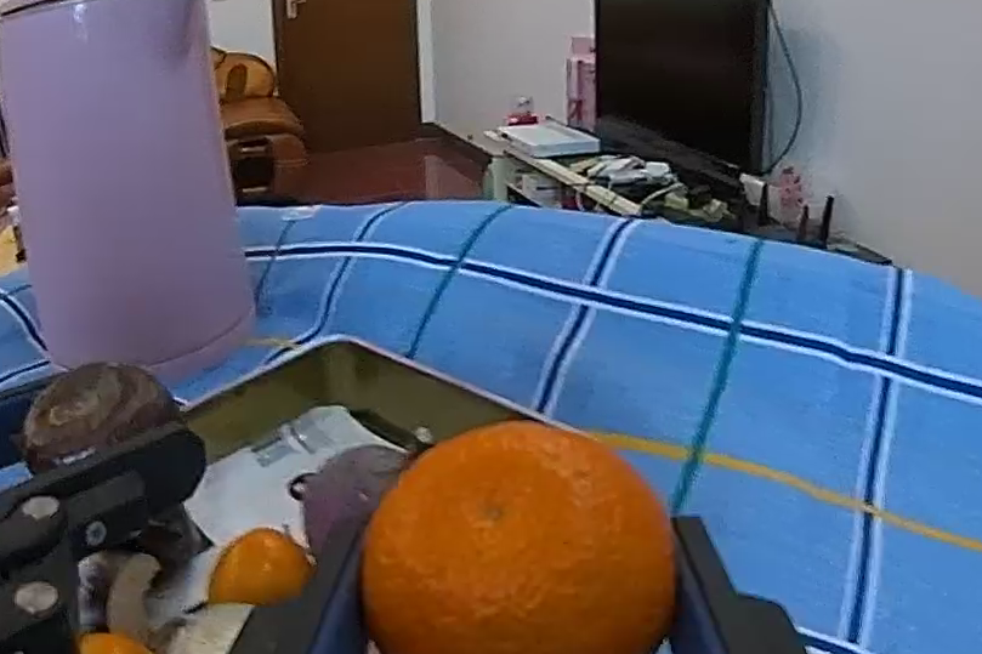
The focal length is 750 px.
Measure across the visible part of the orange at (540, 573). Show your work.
True size ≈ 4.3 cm
Endpoints: (363, 573), (674, 573)
Apparent size = 674 - 363 = 311 px
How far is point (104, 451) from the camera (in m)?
0.136
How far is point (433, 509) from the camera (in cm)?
10.1
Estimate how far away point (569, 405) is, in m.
0.346
